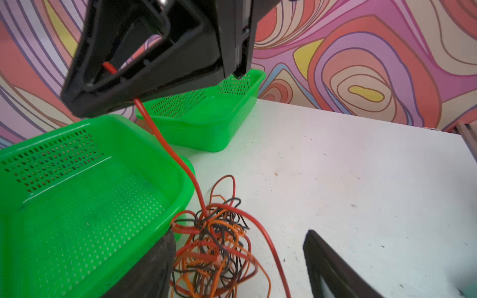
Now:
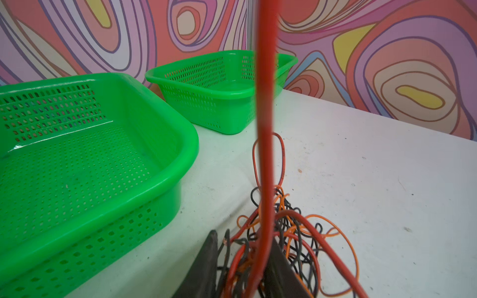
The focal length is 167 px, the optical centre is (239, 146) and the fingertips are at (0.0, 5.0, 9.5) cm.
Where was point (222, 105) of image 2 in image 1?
[207, 130]
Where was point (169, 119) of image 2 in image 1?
[167, 156]
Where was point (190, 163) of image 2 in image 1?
[191, 192]
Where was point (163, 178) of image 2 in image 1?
[174, 209]
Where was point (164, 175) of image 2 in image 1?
[175, 207]
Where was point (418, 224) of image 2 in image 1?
[361, 200]
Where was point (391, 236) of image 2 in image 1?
[342, 212]
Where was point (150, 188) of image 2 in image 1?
[167, 218]
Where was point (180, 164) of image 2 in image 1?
[185, 196]
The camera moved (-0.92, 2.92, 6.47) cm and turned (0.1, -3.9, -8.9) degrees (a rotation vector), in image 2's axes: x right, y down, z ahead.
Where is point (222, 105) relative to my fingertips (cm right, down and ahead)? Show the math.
In image 1: (207, 130)
Lens distortion: small, but non-square pixels can throw off triangulation
Estimated depth: about 28.9 cm
Right of the camera: about -2.9 cm
Down from the camera: about -6.7 cm
Offset = (right, down, depth) - fingertips = (-2.9, -6.7, 28.9) - (0.0, 5.0, 9.5) = (-2.9, -11.7, 19.4) cm
Between the fingers? no
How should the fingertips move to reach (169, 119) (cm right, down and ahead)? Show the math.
In image 1: (167, 156)
Lens distortion: small, but non-square pixels can throw off triangulation
Estimated depth: about 20.4 cm
Right of the camera: about -8.5 cm
Down from the camera: about -3.1 cm
Offset = (right, down, depth) - fingertips = (-8.5, -3.1, 20.4) - (0.0, 5.0, 9.5) = (-8.5, -8.1, 10.9) cm
Between the fingers? no
